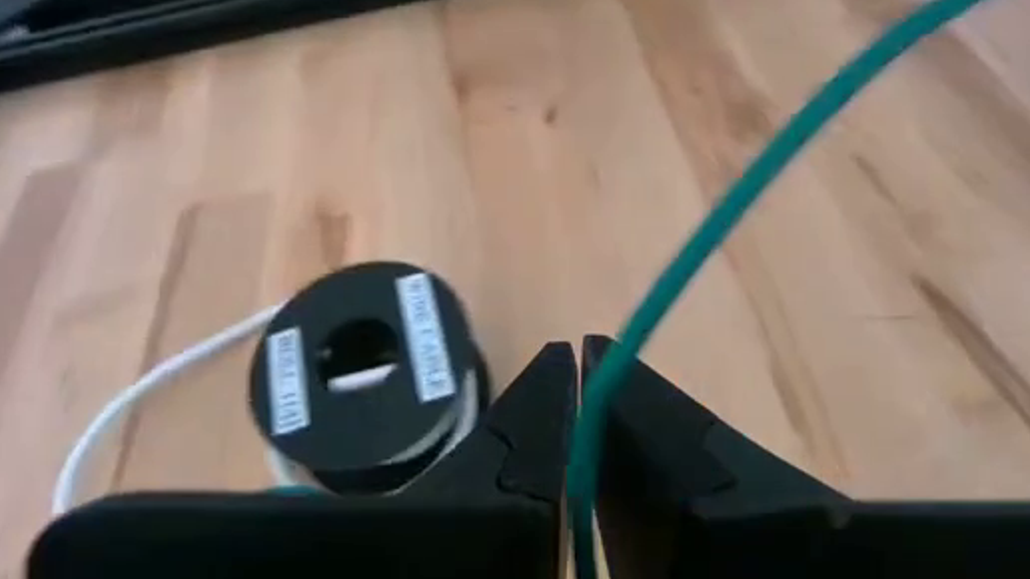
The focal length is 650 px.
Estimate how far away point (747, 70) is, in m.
0.287
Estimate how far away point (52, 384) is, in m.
0.242
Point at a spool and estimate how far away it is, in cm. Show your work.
Position in the image: (366, 376)
Edge pixels: (259, 431), (469, 332)
Span in pixels = sqrt((469 - 259)^2 + (431 - 332)^2) = 232 px
True span: about 6.4 cm
Distance from the camera = focal length * true span / span in pixels = 650 * 6.4 / 232 = 17.9 cm
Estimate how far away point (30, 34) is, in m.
0.364
